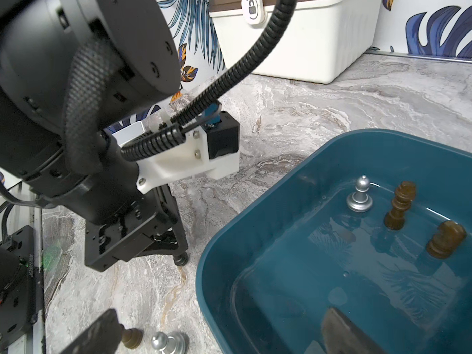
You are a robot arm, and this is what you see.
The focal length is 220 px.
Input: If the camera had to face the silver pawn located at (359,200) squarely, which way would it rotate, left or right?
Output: right
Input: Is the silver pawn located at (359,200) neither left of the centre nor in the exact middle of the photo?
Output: yes
